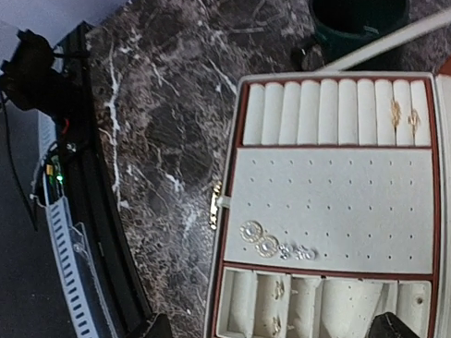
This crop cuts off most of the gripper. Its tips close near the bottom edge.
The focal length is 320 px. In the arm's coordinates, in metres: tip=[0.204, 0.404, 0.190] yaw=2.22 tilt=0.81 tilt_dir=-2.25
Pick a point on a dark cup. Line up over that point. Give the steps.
Dark cup: at (357, 6)
Going straight down, the gripper lands at: (315, 303)
Gap right in the image: about 0.058 m
Gap up in the image: about 0.267 m
Image right, in the arm's axes = (cos(yaw), sin(yaw)) = (cos(2.22), sin(2.22)) = (-0.605, 0.797)
Image up, in the arm's axes = (-sin(yaw), cos(yaw)) = (-0.797, -0.605)
Move = gap right * image right + gap up * image up = 0.058 * (-0.605, 0.797) + 0.267 * (-0.797, -0.605) = (-0.248, -0.115) m
Goal = tip + move = (0.204, 0.404) + (-0.248, -0.115) = (-0.044, 0.289) m
Length of the move = sqrt((-0.248)^2 + (-0.115)^2) = 0.273 m
Lined up before moving (within 0.02 m)? 0.273 >= 0.02, so no
